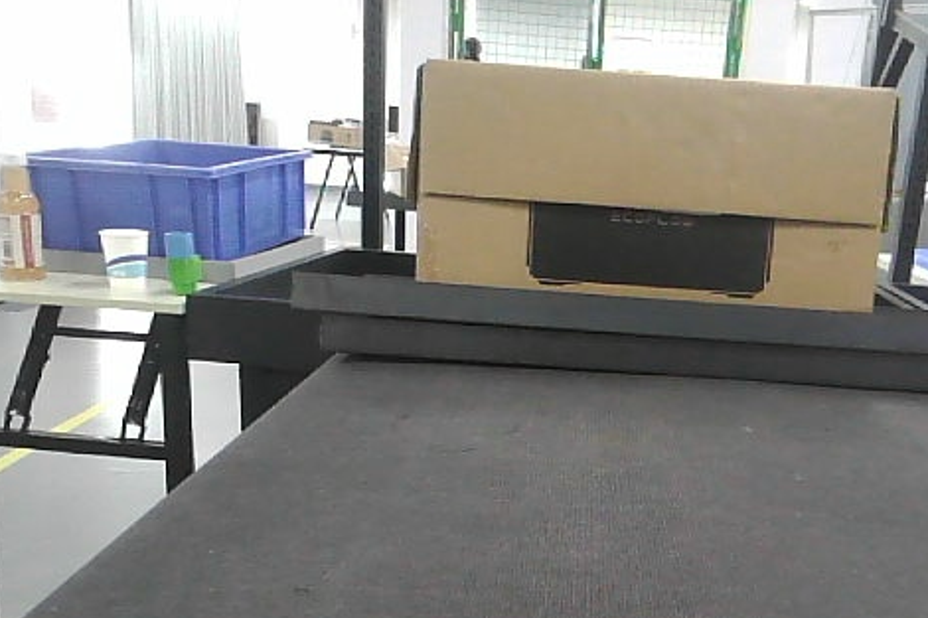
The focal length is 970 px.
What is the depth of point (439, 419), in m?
0.798
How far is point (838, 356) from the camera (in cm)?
96.9
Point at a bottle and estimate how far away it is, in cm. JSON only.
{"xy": [20, 222], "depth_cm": 142.6}
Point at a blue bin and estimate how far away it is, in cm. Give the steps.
Position in the image: (164, 194)
Edge pixels: (35, 193), (303, 206)
Size in the image = sqrt((303 - 35)^2 + (206 - 193)^2) = 268 px
Real size: about 45.9 cm
Depth = focal length * real size / size in the image = 970 * 45.9 / 268 = 166.1 cm
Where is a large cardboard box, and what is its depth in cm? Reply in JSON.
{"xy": [652, 182], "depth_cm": 95.3}
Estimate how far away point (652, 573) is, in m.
0.548
